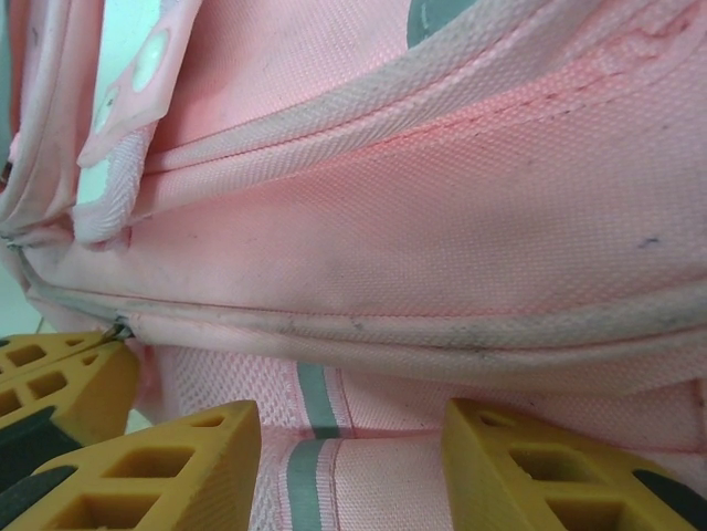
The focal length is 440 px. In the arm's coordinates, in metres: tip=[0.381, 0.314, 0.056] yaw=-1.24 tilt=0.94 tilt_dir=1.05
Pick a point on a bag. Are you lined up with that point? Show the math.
Bag: at (351, 215)
Spot straight below the gripper: (383, 414)
Error right in the image ≈ 0.013 m, ignoring height (the point only appears left of the landing spot because of the viewpoint)
Error up in the image ≈ 0.040 m
Image right, in the arm's axes = (cos(yaw), sin(yaw)) = (cos(-1.24), sin(-1.24)) = (0.325, -0.946)
Image up, in the arm's axes = (-sin(yaw), cos(yaw)) = (0.946, 0.325)
Move = error right × image right + error up × image up = 0.013 × (0.325, -0.946) + 0.040 × (0.946, 0.325) = (0.042, 0.001) m
Goal = tip + move = (0.381, 0.314) + (0.042, 0.001) = (0.423, 0.315) m
Length of the move = √(0.042² + 0.001²) = 0.042 m
Lined up (within 0.02 m)? 0.042 ≥ 0.02, so no
